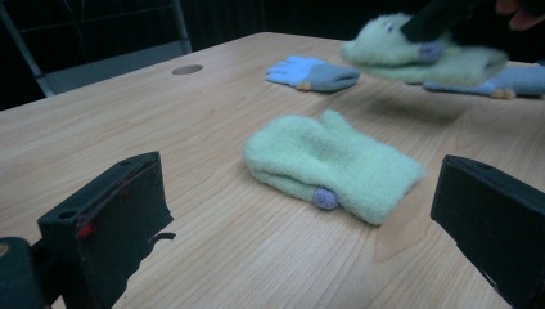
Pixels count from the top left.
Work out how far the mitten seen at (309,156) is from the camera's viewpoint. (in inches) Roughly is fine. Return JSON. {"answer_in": 7}
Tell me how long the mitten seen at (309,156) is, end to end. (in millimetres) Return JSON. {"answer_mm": 105}
